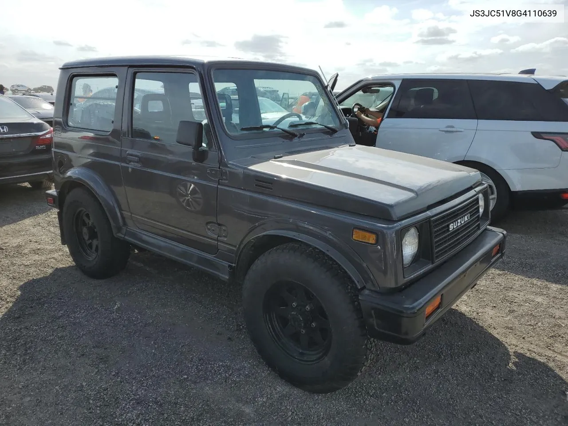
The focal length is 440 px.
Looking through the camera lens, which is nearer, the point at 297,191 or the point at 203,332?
the point at 297,191

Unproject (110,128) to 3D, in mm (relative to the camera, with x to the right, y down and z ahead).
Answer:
(-1425, -697, 3572)

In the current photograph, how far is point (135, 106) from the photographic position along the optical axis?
340cm

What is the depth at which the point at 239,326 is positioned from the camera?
336 centimetres

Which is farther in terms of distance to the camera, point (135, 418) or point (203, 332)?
point (203, 332)

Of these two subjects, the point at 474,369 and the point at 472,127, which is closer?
the point at 474,369

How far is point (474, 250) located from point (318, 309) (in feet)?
3.64

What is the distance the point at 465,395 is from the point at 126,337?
234 cm

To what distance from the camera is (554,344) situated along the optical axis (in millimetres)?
3146

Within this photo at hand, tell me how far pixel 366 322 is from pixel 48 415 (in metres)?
1.87

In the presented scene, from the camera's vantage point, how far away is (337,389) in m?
2.53

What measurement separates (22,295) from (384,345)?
310 cm

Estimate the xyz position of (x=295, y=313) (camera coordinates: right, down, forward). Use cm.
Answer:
(7, 60, 261)

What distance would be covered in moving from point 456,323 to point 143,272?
288 centimetres

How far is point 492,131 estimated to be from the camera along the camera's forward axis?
5.21 meters

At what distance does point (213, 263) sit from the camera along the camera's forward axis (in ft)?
9.97

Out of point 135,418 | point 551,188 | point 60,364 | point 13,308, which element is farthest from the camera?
point 551,188

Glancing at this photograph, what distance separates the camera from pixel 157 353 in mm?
3023

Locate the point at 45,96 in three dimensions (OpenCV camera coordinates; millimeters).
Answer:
(-8112, -3954, 14844)

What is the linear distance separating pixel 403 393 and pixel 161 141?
2.37 meters

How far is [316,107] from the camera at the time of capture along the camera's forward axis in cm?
372

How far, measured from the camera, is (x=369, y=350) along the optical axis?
7.88 ft

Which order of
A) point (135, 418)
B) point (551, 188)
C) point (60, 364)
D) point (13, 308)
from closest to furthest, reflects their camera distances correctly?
point (135, 418) → point (60, 364) → point (13, 308) → point (551, 188)
